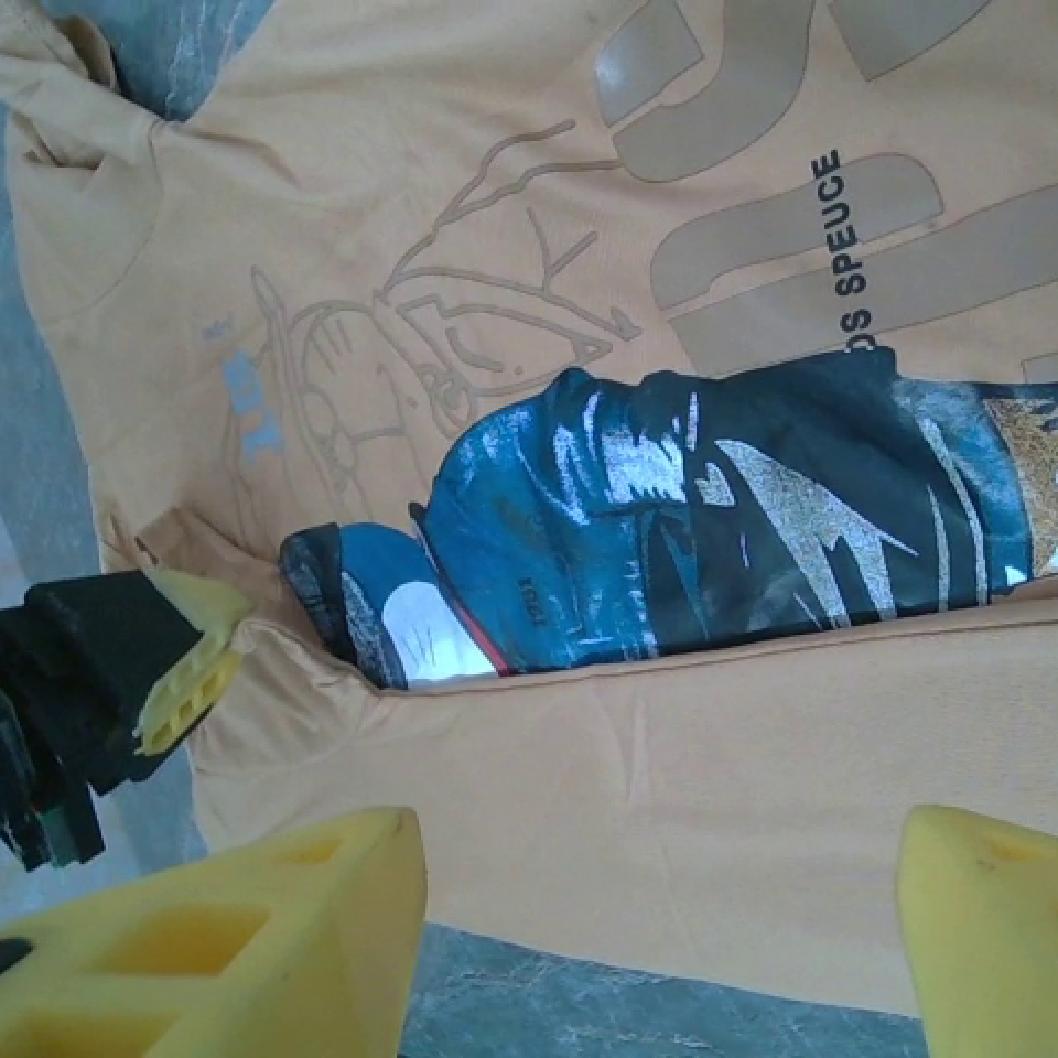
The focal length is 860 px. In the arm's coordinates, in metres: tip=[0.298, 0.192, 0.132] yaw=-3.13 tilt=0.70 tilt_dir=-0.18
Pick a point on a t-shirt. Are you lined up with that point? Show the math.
T-shirt: pixel (424, 208)
Spot straight below the gripper: (1009, 555)
Gap right in the image ≈ -0.176 m
Gap up in the image ≈ 0.069 m
Image right, in the arm's axes = (cos(yaw), sin(yaw)) = (cos(-3.13), sin(-3.13)) = (-1.000, -0.012)
Image up, in the arm's axes = (-sin(yaw), cos(yaw)) = (0.012, -1.000)
Move = gap right * image right + gap up * image up = -0.176 * (-1.000, -0.012) + 0.069 * (0.012, -1.000) = (0.177, -0.067) m
Target = tip + move = (0.298, 0.192) + (0.177, -0.067) = (0.475, 0.125) m
Distance to move = sqrt(0.177^2 + (-0.067)^2) = 0.189 m
Lined up (within 0.02 m)? 0.189 >= 0.02, so no
